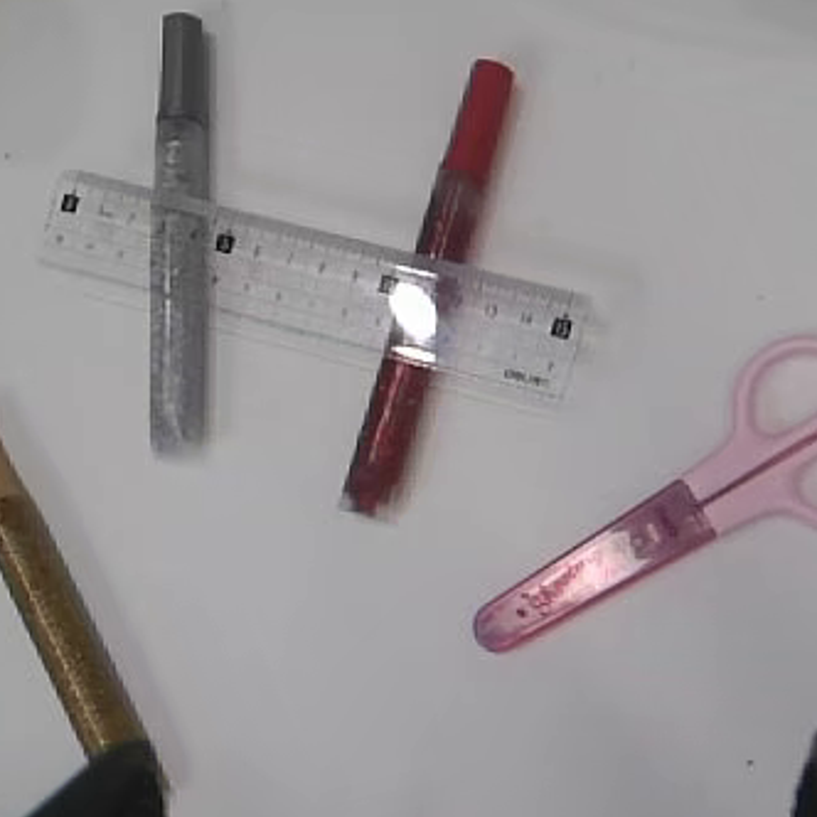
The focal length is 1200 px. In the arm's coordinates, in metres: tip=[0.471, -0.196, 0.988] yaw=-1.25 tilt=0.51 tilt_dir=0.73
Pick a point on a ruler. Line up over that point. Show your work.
Ruler: at (503, 335)
Where the gripper would land: (626, 640)
Error right in the picture: about -0.032 m
Error up in the picture: about 0.081 m
Picture right, in the arm's axes = (cos(yaw), sin(yaw)) = (cos(-1.25), sin(-1.25)) = (0.315, -0.949)
Picture up, in the arm's axes = (-sin(yaw), cos(yaw)) = (0.949, 0.315)
Move = error right * picture right + error up * picture up = -0.032 * (0.315, -0.949) + 0.081 * (0.949, 0.315) = (0.067, 0.056) m
Goal = tip + move = (0.471, -0.196) + (0.067, 0.056) = (0.538, -0.140) m
Length of the move = sqrt(0.067^2 + 0.056^2) = 0.087 m
Lined up before moving (within 0.02 m)? 0.087 >= 0.02, so no
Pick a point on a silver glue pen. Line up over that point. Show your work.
Silver glue pen: at (178, 244)
Where the gripper would land: (626, 640)
Error right in the picture: about -0.125 m
Error up in the picture: about 0.112 m
Picture right, in the arm's axes = (cos(yaw), sin(yaw)) = (cos(-1.25), sin(-1.25)) = (0.315, -0.949)
Picture up, in the arm's axes = (-sin(yaw), cos(yaw)) = (0.949, 0.315)
Move = error right * picture right + error up * picture up = -0.125 * (0.315, -0.949) + 0.112 * (0.949, 0.315) = (0.067, 0.154) m
Goal = tip + move = (0.471, -0.196) + (0.067, 0.154) = (0.538, -0.042) m
Length of the move = sqrt(0.067^2 + 0.154^2) = 0.168 m
Lined up before moving (within 0.02 m)? 0.168 >= 0.02, so no
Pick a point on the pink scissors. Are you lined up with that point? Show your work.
Pink scissors: at (754, 478)
Where the gripper would land: (626, 640)
Error right in the picture: about 0.033 m
Error up in the picture: about 0.042 m
Picture right, in the arm's axes = (cos(yaw), sin(yaw)) = (cos(-1.25), sin(-1.25)) = (0.315, -0.949)
Picture up, in the arm's axes = (-sin(yaw), cos(yaw)) = (0.949, 0.315)
Move = error right * picture right + error up * picture up = 0.033 * (0.315, -0.949) + 0.042 * (0.949, 0.315) = (0.050, -0.018) m
Goal = tip + move = (0.471, -0.196) + (0.050, -0.018) = (0.521, -0.214) m
Length of the move = sqrt(0.050^2 + (-0.018)^2) = 0.053 m
Lined up (within 0.02 m)? 0.053 >= 0.02, so no
